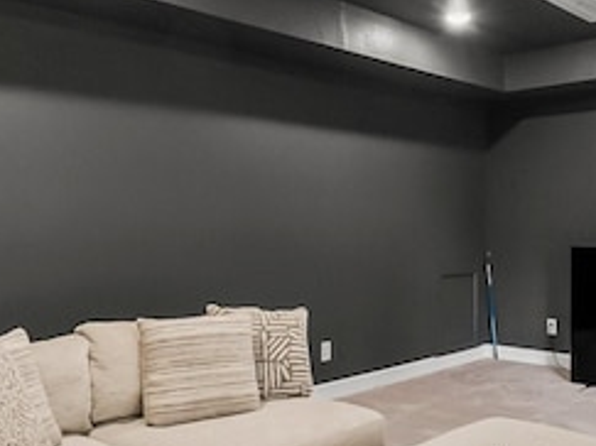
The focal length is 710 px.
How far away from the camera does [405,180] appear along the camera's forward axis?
550 centimetres

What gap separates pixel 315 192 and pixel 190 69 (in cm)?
117

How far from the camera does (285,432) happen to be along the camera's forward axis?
9.33 feet

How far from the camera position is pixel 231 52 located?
14.8 feet

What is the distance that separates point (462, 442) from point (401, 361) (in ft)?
9.39

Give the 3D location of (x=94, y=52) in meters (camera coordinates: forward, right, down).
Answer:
(3.99, -1.02, -0.90)

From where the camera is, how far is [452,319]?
19.2 feet

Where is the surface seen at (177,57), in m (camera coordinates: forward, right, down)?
(4.28, -0.65, -0.96)

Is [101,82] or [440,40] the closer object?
[101,82]

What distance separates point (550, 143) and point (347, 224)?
6.65 feet

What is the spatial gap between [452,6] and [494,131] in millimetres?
2148

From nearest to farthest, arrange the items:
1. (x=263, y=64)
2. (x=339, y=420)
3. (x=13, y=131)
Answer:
1. (x=339, y=420)
2. (x=13, y=131)
3. (x=263, y=64)

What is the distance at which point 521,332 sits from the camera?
599 cm

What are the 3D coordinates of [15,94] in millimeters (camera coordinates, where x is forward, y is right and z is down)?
(3756, -1316, -631)

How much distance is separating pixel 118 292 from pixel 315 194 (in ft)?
4.82

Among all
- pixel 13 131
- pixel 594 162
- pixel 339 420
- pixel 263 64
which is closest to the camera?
pixel 339 420

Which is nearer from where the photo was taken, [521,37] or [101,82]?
[101,82]

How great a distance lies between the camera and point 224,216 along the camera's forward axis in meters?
4.47

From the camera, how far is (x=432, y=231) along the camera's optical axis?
18.7ft

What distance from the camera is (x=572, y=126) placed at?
5.61 m

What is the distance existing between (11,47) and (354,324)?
107 inches

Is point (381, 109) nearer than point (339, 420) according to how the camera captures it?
No

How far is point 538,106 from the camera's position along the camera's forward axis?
5.83 meters
